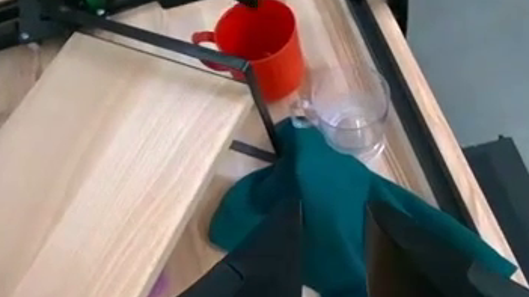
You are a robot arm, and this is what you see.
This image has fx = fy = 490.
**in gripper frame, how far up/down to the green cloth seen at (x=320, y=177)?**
0.151 m down

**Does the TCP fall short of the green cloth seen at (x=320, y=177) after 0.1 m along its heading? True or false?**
true

